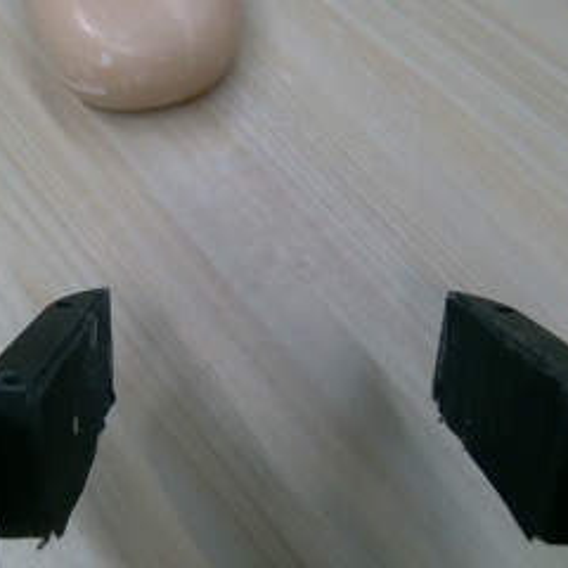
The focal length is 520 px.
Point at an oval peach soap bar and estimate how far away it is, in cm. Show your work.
Pixel: (138, 53)
Opposite edges: (48, 55), (233, 55)
Size in the image = 233 − 48 = 185 px
Physical size ≈ 4.7 cm
Depth = focal length × physical size ÷ size in the image = 520 × 4.7 ÷ 185 = 13.2 cm
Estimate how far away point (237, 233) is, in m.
0.132
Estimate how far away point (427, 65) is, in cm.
14.9
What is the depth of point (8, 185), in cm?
13.6
